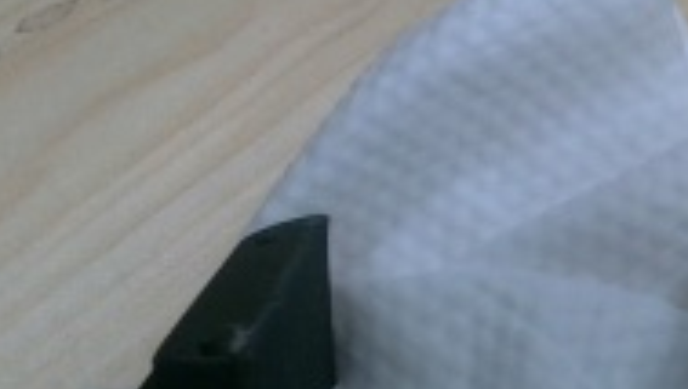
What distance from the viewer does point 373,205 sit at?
0.097 m

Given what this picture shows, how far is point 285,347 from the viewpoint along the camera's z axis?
0.077 m

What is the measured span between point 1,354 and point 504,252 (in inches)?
2.94

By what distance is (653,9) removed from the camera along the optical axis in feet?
0.325

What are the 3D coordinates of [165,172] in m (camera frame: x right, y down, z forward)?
(-0.027, -0.003, 0.129)

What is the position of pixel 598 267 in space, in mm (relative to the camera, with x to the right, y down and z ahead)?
(30, 9, 90)

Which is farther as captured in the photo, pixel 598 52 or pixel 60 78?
pixel 60 78

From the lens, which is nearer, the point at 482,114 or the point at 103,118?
the point at 482,114

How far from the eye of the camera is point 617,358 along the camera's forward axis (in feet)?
0.269

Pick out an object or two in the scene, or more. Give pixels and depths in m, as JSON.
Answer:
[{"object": "white paper towel", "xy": [555, 150], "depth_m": 0.097}]

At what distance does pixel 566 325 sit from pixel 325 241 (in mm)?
30

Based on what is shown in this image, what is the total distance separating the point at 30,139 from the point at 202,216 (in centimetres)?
3.2

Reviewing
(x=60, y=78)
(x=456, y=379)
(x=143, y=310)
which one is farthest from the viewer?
(x=60, y=78)

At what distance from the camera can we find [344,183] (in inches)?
3.88

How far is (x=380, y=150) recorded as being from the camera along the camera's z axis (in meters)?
0.099

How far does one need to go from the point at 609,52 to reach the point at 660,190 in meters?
0.019

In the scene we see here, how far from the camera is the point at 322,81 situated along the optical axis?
0.132m

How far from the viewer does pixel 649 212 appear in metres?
0.092
